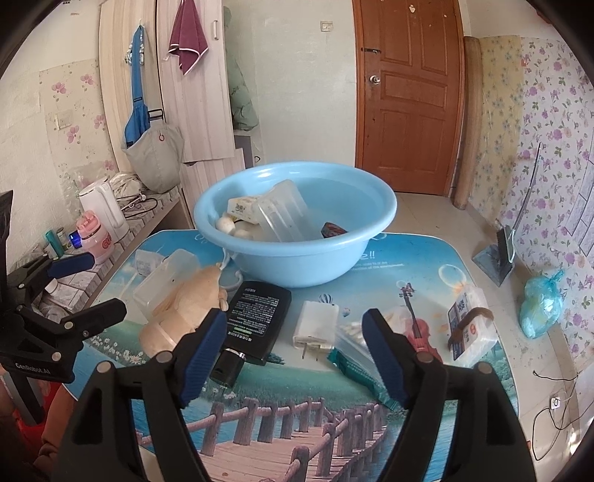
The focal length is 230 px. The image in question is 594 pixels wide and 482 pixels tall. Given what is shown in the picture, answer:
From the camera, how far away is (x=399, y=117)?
4.250 ft

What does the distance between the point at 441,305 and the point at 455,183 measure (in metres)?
1.823

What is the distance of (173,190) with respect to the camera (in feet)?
2.997

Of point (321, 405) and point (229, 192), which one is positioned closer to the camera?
point (321, 405)

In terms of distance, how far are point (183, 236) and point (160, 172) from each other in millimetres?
645

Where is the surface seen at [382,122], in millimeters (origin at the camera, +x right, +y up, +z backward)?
(622, 906, -1341)

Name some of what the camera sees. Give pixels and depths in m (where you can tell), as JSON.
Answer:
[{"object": "kettle", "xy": [102, 213], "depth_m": 0.517}, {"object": "light blue basin", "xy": [297, 267], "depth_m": 0.222}, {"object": "teal packet", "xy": [356, 367]}, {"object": "blue bag", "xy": [542, 304]}, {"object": "white charger", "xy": [316, 326], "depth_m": 0.198}, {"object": "black flat bottle", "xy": [256, 319], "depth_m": 0.210}]

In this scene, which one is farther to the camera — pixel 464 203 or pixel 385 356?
pixel 464 203

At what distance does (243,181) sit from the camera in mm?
345

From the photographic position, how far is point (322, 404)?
0.160m

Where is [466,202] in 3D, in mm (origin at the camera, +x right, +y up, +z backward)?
(1396, 382, -1427)

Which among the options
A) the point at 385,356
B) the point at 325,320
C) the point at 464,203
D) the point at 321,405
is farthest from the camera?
the point at 464,203

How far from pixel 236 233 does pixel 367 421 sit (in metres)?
0.217

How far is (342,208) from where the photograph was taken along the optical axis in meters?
0.345

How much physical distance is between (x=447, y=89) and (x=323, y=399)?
1.933 metres

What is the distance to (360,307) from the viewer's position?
0.243 metres

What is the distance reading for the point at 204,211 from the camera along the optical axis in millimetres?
253

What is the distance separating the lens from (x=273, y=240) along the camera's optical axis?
237 mm
